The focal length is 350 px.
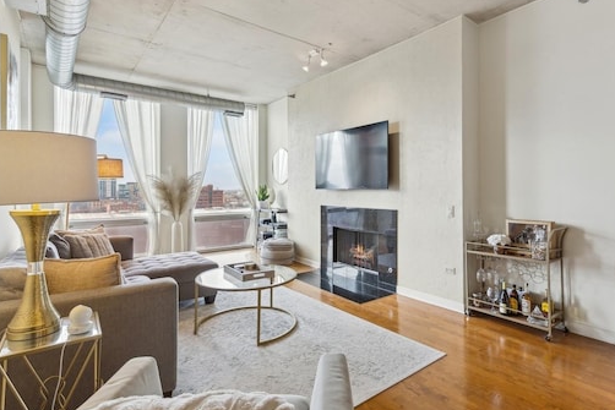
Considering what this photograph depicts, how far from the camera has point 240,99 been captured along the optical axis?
6.49 metres

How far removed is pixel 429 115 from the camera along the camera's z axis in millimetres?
3602

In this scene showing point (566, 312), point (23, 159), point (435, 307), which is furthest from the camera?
point (435, 307)

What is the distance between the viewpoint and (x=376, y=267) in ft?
14.5

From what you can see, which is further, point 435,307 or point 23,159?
point 435,307

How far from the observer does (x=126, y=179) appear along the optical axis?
574cm

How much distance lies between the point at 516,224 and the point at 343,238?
2340mm

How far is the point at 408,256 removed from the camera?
3919 mm

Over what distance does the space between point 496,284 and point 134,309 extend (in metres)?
3.13

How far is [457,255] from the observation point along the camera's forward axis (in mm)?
3409

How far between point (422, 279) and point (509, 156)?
1.57m

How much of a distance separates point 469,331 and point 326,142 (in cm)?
300

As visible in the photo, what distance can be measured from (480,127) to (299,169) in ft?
9.83

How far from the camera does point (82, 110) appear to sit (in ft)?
17.1

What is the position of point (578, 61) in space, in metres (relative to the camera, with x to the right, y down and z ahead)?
(2.29, -1.21, 2.72)

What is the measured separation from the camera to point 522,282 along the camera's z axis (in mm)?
3171

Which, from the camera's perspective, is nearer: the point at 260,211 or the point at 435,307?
the point at 435,307

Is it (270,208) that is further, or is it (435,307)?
(270,208)

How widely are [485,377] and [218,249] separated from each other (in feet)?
17.0

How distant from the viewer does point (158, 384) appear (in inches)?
52.3

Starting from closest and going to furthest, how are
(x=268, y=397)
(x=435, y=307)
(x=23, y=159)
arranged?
(x=268, y=397) < (x=23, y=159) < (x=435, y=307)

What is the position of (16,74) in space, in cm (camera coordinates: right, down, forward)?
(-276, -126, 343)

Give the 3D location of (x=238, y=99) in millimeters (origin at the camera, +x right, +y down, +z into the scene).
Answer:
(-1273, -1977, 6469)
